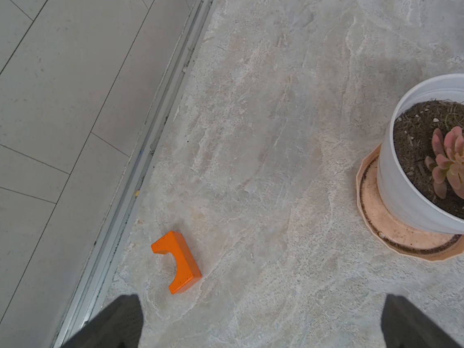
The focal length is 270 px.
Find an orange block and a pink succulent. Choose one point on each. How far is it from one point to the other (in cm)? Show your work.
Orange block: at (173, 245), depth ~ 31.5 cm
Pink succulent: at (462, 165), depth ~ 24.0 cm
Offset across the image ~ 29.2 cm
Depth offset = 31.5 - 24.0 = 7.5 cm
Straight-line distance = sqrt(offset across the image**2 + depth offset**2) = sqrt(29.2**2 + 7.5**2) = 30.1 cm
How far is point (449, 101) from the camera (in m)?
0.271
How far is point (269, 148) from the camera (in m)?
0.378
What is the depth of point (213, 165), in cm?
38.0
